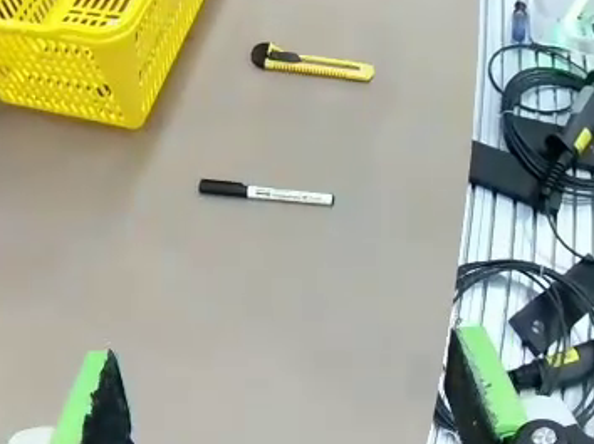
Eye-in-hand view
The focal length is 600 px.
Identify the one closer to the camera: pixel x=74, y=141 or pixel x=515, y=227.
Pixel x=74, y=141.

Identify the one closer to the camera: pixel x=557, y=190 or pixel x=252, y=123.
Pixel x=252, y=123.

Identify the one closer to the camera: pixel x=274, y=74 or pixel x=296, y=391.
Pixel x=296, y=391.

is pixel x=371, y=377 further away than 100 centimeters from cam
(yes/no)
No.

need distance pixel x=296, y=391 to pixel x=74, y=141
Approx. 36.1 centimeters.

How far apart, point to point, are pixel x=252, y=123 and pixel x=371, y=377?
Approx. 30.2 centimeters.

